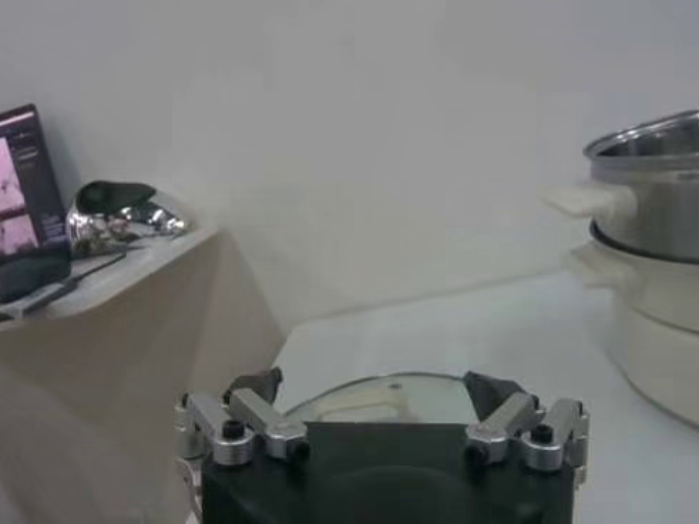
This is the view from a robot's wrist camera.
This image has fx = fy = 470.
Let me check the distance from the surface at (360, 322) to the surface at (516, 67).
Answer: About 448 millimetres.
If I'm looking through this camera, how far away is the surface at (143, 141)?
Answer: About 805 millimetres.
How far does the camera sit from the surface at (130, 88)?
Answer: About 786 millimetres.
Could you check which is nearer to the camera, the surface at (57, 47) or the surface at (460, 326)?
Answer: The surface at (460, 326).
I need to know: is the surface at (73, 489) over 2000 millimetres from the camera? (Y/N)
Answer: N.
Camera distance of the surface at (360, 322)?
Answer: About 759 millimetres.
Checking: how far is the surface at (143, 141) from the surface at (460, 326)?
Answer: About 606 millimetres.
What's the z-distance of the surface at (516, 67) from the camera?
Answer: About 682 millimetres.
